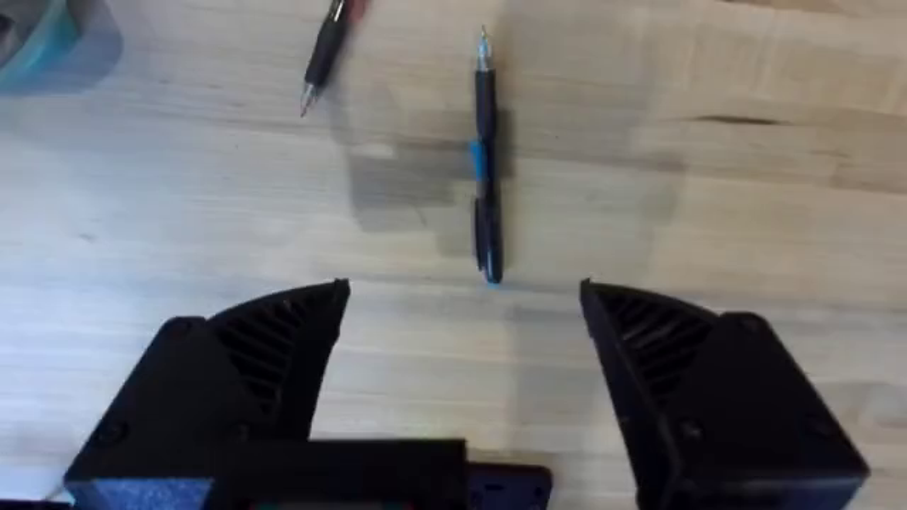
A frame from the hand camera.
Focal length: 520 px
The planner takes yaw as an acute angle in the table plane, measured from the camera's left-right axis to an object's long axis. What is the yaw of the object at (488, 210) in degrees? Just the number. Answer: 87
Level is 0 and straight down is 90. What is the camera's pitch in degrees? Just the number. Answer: 63
